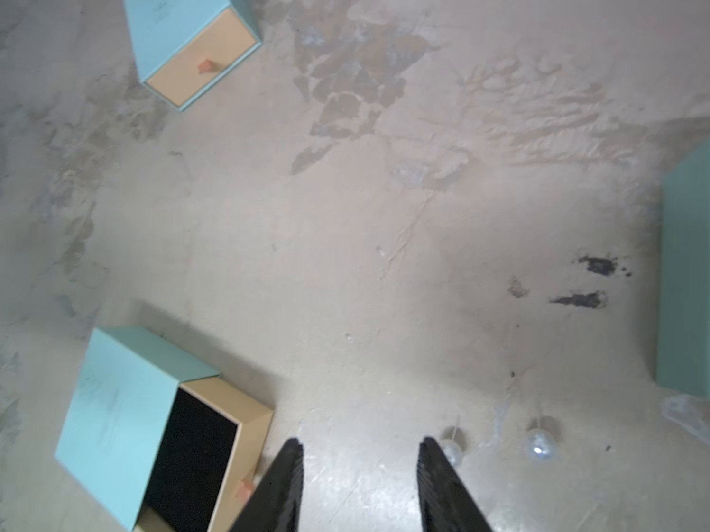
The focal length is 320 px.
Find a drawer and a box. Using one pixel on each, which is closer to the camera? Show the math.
Drawer: at (220, 44), depth: about 24.6 cm
Box: at (163, 435), depth: about 20.2 cm
Compare the depths: 20.2 < 24.6
Answer: box
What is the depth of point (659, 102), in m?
0.157
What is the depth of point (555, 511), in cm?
15.0
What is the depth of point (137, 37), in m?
0.259
